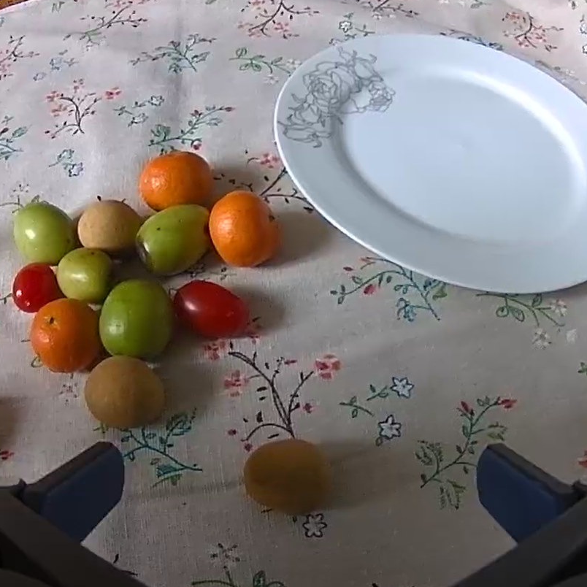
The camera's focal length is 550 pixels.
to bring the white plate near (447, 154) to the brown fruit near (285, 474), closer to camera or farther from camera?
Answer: Closer.
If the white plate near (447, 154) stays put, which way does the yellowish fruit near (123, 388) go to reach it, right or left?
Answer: Right.
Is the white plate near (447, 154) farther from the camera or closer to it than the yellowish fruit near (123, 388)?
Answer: Farther.
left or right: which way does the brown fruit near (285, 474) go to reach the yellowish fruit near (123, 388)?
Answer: Left.
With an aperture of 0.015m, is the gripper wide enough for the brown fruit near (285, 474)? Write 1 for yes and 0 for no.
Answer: 0
